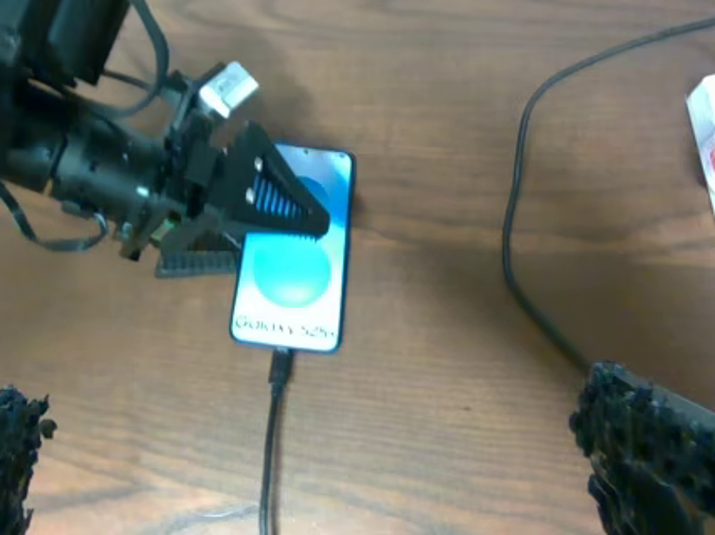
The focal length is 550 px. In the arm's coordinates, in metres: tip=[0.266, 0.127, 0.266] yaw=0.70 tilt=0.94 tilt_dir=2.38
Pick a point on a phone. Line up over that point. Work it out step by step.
Phone: at (292, 268)
Spot straight below the gripper: (356, 503)
Error right in the picture ≈ -0.039 m
Error up in the picture ≈ 0.151 m
Picture right, in the arm's axes = (cos(yaw), sin(yaw)) = (cos(0.70), sin(0.70)) = (0.765, 0.644)
Picture up, in the arm's axes = (-sin(yaw), cos(yaw)) = (-0.644, 0.765)
Move = error right × picture right + error up × picture up = -0.039 × (0.765, 0.644) + 0.151 × (-0.644, 0.765) = (-0.127, 0.090) m
Goal = tip + move = (0.266, 0.127) + (-0.127, 0.090) = (0.139, 0.217) m
Length of the move = √((-0.127)² + 0.090²) = 0.156 m
Lined up already (within 0.02 m)? 0.156 ≥ 0.02, so no
